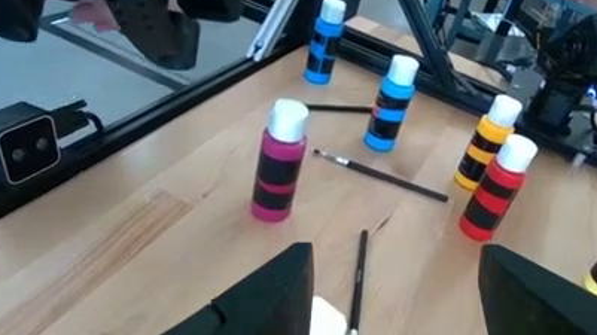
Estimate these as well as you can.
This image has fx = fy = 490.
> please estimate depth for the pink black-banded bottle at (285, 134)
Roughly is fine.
about 35 centimeters
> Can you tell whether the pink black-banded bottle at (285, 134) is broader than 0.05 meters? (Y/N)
N
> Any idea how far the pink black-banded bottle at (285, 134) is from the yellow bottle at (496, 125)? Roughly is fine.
about 22 centimeters
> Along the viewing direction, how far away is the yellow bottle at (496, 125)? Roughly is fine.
about 46 centimeters
